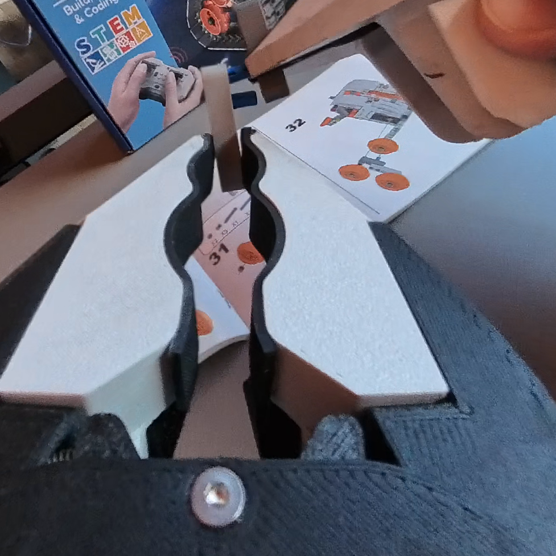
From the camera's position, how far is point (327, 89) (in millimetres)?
291

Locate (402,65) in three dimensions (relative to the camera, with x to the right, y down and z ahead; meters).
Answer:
(0.040, -0.069, 0.139)

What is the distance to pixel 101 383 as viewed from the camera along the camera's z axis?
68 mm

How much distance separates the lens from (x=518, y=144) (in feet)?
0.754

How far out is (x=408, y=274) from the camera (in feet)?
0.287

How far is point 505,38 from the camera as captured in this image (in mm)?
104

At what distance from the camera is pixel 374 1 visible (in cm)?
10.6

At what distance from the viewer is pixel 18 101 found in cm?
42.4

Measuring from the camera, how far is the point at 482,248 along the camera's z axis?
8.20 inches

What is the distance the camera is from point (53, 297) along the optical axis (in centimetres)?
7.8

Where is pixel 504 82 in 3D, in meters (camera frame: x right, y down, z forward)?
(0.057, -0.050, 0.114)
